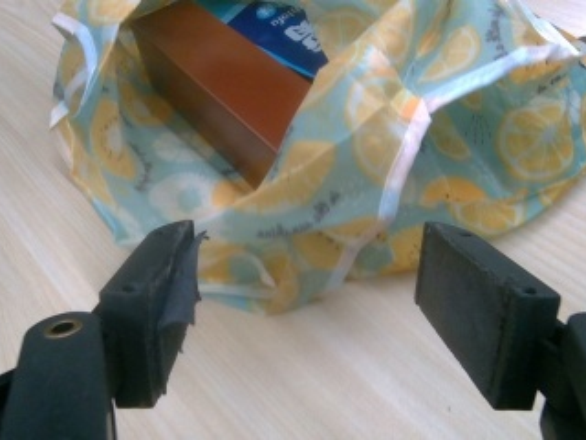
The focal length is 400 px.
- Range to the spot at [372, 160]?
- That's 15.4 cm.
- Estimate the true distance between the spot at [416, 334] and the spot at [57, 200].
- It's about 23.2 cm.
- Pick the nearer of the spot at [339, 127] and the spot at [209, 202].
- It looks like the spot at [339, 127] is nearer.
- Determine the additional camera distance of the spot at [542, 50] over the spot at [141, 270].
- Around 9.7 cm, I think.
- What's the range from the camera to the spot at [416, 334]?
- Depth: 20.1 cm.
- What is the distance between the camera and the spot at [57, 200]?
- The spot at [57, 200] sits about 25.2 cm away.
